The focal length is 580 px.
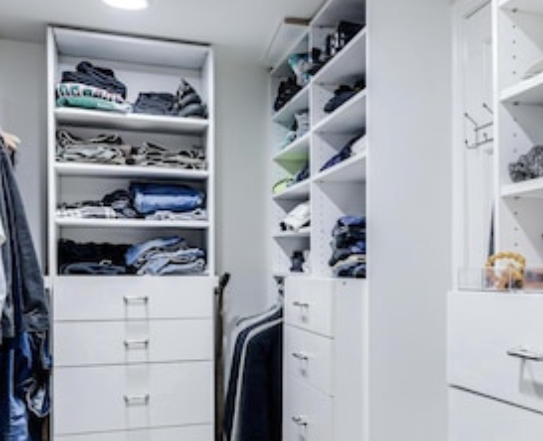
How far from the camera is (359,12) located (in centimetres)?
229

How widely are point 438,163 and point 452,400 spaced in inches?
37.6

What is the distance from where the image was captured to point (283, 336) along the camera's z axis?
2327mm

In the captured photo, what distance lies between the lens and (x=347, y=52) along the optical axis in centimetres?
210

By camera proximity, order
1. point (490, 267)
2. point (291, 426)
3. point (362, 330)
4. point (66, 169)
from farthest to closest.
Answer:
point (66, 169)
point (291, 426)
point (362, 330)
point (490, 267)

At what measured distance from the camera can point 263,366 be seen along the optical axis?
93.1 inches

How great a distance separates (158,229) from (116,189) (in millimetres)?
272

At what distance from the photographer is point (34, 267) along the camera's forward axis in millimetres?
2262

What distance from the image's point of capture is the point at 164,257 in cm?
260

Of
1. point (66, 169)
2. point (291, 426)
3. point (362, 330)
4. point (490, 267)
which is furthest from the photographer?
point (66, 169)

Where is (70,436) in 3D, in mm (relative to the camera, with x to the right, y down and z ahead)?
(-814, 880, 2297)

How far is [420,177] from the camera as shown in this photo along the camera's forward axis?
6.25 ft

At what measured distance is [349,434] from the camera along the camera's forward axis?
178 centimetres

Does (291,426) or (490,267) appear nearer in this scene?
(490,267)

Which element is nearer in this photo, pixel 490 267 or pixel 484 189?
pixel 490 267

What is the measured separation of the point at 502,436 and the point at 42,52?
260 centimetres

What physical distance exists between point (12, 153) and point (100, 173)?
1.25ft

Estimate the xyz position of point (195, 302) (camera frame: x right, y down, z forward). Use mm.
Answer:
(-326, 365, 2500)

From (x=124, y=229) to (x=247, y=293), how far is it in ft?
2.28

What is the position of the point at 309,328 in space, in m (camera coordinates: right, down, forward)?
(0.13, 0.38, 1.99)

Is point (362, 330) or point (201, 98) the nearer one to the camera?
point (362, 330)

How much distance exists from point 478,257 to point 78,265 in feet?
5.32

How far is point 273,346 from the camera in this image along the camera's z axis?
2.39 m
